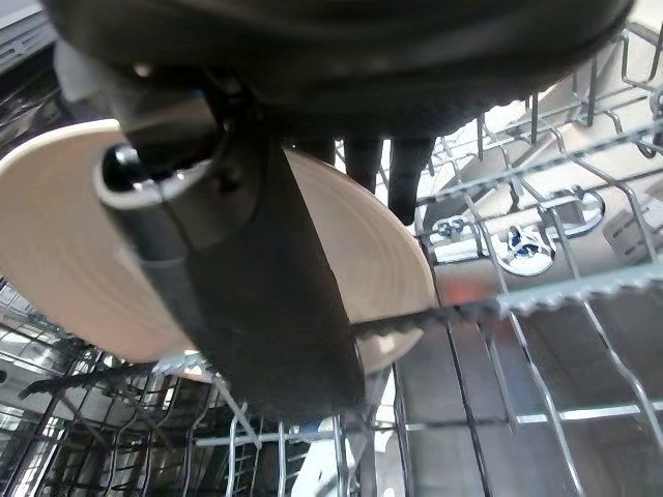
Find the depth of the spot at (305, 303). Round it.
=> 7 cm.
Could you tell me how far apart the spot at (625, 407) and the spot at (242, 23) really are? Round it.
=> 27 cm.
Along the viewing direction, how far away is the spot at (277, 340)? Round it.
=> 7 cm.
